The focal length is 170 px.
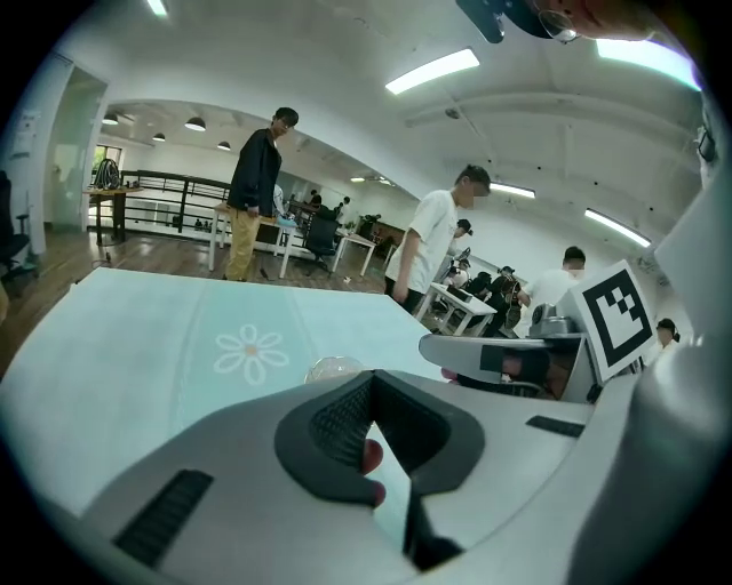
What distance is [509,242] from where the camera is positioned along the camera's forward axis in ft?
10.69

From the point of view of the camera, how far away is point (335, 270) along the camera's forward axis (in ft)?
10.02

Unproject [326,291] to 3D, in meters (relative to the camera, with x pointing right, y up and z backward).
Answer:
(-0.154, -0.005, -0.646)

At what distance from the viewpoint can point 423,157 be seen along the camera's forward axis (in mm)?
3120

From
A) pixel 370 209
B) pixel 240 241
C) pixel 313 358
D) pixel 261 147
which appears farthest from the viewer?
pixel 370 209

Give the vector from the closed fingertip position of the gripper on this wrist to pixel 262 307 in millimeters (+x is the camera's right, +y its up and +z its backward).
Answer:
(-288, 7, -313)

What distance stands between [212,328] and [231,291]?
6.01 inches

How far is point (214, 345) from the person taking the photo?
26.3 cm

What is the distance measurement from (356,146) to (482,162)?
2.51m

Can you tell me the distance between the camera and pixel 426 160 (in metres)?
3.19

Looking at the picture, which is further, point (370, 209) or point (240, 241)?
point (370, 209)

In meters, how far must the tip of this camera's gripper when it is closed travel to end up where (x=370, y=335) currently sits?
0.40

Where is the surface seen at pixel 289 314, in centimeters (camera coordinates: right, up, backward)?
(-21.0, -6.6, -44.8)

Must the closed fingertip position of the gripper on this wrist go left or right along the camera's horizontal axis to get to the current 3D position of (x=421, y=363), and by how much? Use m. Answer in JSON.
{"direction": "right", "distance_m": 0.148}

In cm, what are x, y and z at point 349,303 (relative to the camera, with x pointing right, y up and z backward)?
(-6.5, -4.7, -63.6)

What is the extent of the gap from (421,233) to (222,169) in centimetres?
611.5

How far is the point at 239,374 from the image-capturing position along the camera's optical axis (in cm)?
24.5

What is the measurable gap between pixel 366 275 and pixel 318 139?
2524 millimetres

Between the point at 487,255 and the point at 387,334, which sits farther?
the point at 487,255

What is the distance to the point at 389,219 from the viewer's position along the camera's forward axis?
533.7cm

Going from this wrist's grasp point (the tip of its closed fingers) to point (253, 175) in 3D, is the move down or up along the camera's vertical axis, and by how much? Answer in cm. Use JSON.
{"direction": "up", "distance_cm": 87.6}

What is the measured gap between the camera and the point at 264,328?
1.201ft

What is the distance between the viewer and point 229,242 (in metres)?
2.23

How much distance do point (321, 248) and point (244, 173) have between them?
62.55 inches

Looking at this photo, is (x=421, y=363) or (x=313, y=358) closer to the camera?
(x=313, y=358)

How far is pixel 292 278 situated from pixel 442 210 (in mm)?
1908

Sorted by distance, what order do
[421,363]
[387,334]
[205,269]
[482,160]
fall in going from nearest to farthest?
1. [421,363]
2. [387,334]
3. [205,269]
4. [482,160]
